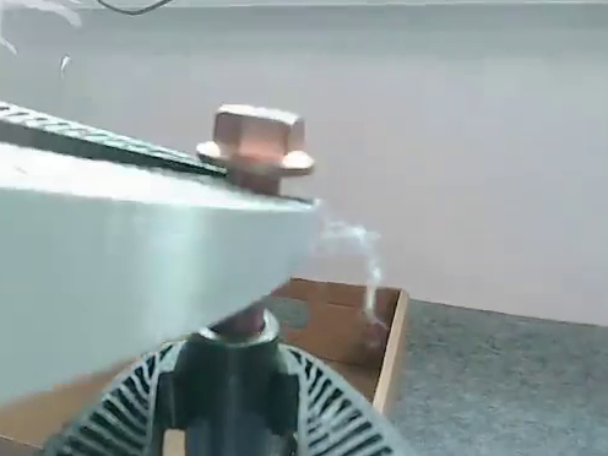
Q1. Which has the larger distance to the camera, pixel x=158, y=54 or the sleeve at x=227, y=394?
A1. Pixel x=158, y=54 is further.

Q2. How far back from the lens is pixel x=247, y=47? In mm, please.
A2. It's 443 mm away.

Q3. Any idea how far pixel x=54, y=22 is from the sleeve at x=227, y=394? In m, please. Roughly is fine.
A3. roughly 0.48 m

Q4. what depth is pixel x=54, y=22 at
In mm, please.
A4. The camera is 493 mm from pixel x=54, y=22.

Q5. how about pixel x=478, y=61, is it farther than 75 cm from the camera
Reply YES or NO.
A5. NO

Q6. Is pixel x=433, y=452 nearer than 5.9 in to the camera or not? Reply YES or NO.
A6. NO

